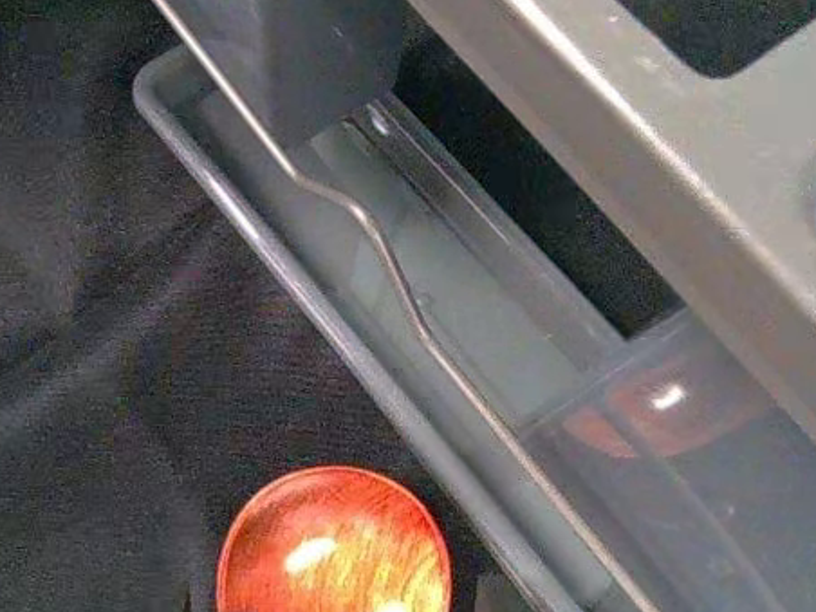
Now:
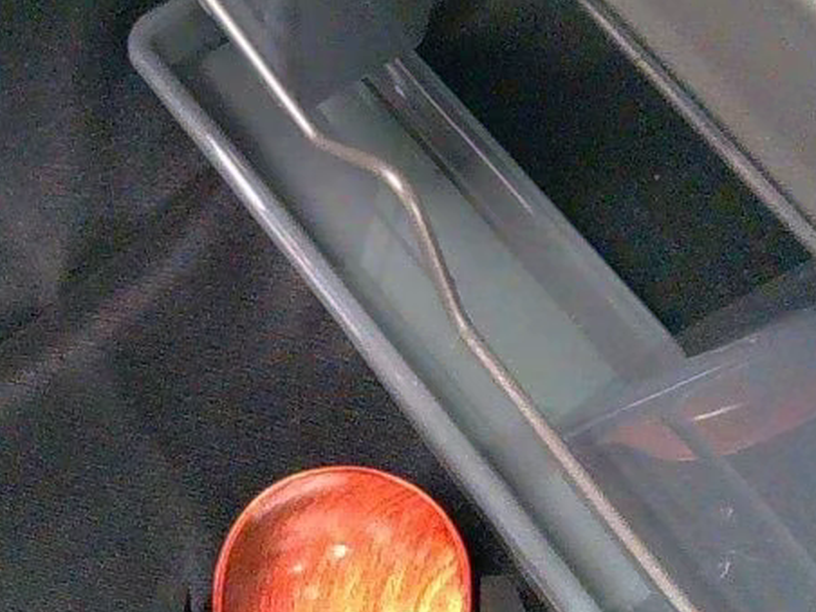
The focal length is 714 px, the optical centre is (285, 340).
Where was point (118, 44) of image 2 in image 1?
[123, 90]
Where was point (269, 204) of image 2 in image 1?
[263, 234]
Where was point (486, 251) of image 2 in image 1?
[460, 271]
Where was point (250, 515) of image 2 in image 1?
[248, 512]
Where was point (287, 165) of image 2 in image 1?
[278, 196]
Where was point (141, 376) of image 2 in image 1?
[149, 390]
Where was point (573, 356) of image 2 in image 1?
[541, 365]
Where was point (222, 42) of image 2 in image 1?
[213, 87]
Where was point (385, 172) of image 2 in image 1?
[350, 204]
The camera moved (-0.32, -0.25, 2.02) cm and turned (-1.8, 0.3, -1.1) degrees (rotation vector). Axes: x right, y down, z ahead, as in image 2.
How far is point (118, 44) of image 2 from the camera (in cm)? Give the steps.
In image 1: (123, 90)
Lens distortion: small
With the camera's turn undone = (123, 90) rotated by (1.8, -0.3, 1.1) degrees = (122, 61)
Shift in y = 61 - 44 = 17 px
Pixels from centre = 61 - 340 = -279 px
Depth = (focal length · move down - pixels from centre · move ahead) / shift = (714 · (-0.25) - (-279) · 2.02) / 17 = (-178.5 - (-563.58)) / 17 = 385.08 / 17 = 22.7 cm
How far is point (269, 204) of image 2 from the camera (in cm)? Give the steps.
In image 1: (263, 234)
Lens distortion: small
With the camera's turn undone = (263, 234) rotated by (1.8, -0.3, 1.1) degrees = (261, 210)
Shift in x = 261 - 269 = -8 px, too small to triangulate
Estimated depth ≈ 19.9 cm
